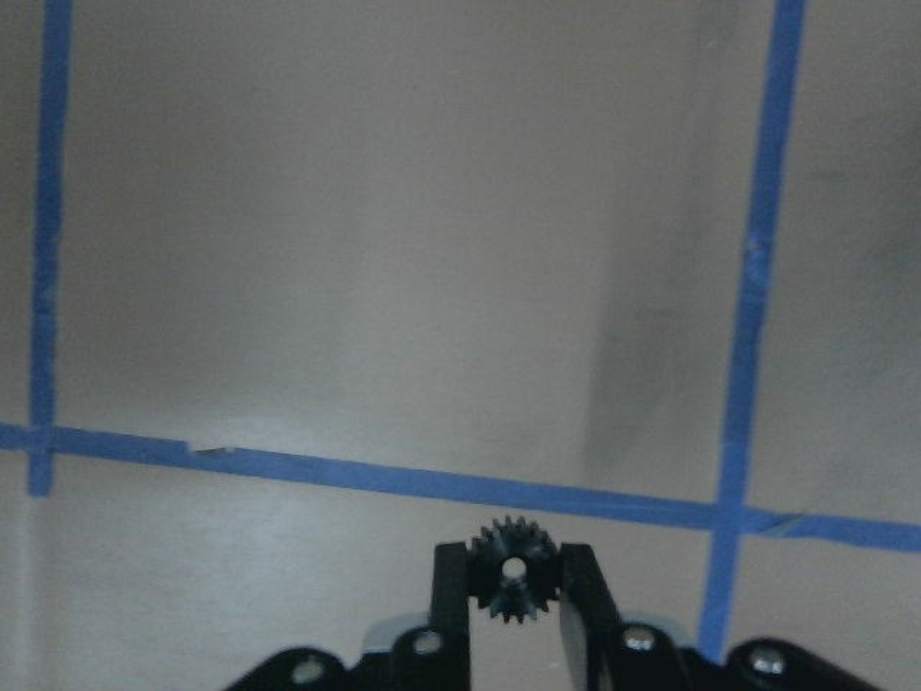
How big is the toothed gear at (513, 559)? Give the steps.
Real size ≈ 2.0 cm
Endpoints: (513, 523), (513, 615)
Size in pixels = 615 − 523 = 92 px
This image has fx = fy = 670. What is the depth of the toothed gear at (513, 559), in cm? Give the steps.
Depth = focal length × real size / size in pixels = 670 × 2.0 / 92 = 14.6 cm
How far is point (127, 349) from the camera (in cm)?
23.9
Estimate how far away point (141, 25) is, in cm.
22.8
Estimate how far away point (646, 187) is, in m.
0.224
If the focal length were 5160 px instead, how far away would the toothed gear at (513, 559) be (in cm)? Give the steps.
Depth = focal length × real size / size in pixels = 5160 × 2.0 / 92 = 112.2 cm
